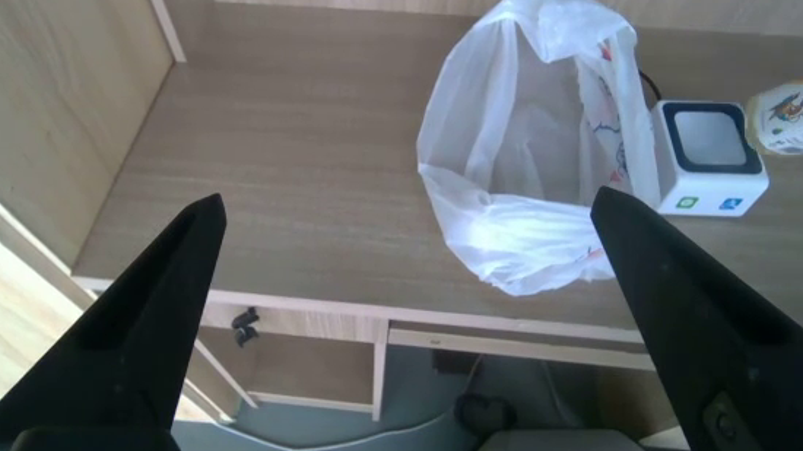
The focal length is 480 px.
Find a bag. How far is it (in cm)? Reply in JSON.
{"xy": [536, 130], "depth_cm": 55.9}
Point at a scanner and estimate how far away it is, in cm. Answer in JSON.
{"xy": [710, 153], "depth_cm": 48.9}
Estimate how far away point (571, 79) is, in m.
0.578
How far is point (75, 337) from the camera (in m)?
0.081
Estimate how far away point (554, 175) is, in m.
0.529
